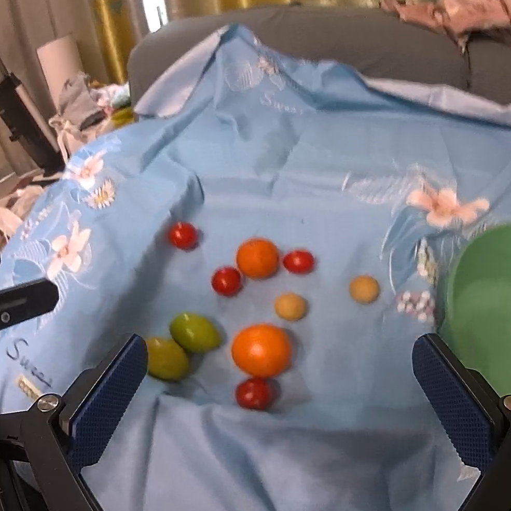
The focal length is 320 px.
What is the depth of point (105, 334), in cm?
24.7
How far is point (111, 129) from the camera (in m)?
0.681
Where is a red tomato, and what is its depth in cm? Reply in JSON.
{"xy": [254, 394], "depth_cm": 21.2}
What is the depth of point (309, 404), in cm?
21.5
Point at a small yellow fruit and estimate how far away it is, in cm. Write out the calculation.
Pixel: (289, 307)
Opposite edges: (274, 307), (307, 307)
Span in the image = 307 − 274 = 33 px
Actual span ≈ 2.9 cm
Depth = focal length × actual span ÷ span in the image = 320 × 2.9 ÷ 33 = 28.1 cm
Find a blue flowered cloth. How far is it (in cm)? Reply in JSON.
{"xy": [249, 140], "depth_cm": 44.4}
